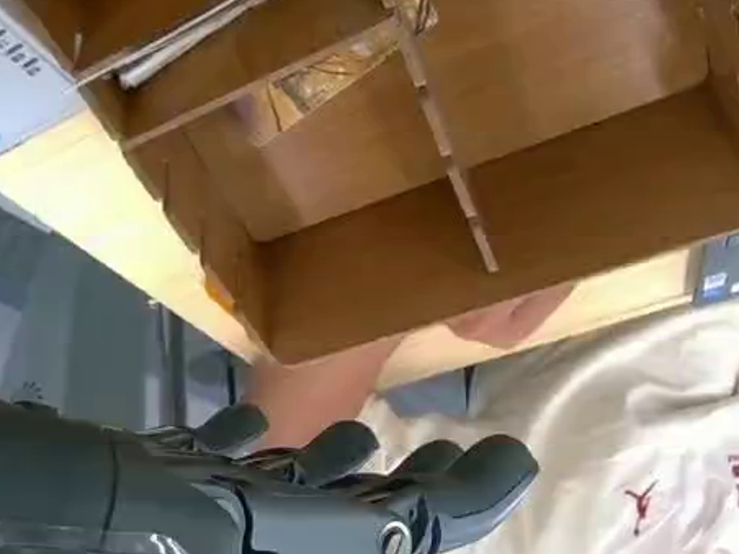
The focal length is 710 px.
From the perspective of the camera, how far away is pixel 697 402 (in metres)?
0.794

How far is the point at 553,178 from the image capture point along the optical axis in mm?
280

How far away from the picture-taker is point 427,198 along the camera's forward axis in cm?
29.6

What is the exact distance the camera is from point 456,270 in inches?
10.88

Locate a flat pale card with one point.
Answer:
(236,12)

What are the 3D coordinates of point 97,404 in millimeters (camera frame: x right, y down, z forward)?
(-473, 221, 1192)

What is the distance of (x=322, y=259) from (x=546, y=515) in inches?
20.39

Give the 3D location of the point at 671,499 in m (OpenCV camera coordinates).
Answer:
(0.310, 0.230, 0.743)

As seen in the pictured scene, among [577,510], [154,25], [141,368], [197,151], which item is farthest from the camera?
[141,368]

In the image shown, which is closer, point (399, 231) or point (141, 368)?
point (399, 231)

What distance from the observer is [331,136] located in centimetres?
28.3

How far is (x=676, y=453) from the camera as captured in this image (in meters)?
0.759

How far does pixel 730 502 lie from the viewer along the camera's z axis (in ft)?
2.563

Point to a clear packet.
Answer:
(347, 61)

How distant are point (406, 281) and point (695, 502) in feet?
2.039

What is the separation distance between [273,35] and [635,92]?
5.60 inches

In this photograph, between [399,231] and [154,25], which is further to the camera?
[399,231]

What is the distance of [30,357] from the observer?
1210mm

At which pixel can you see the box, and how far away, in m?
(546,74), 0.271 m

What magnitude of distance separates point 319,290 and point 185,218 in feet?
0.217
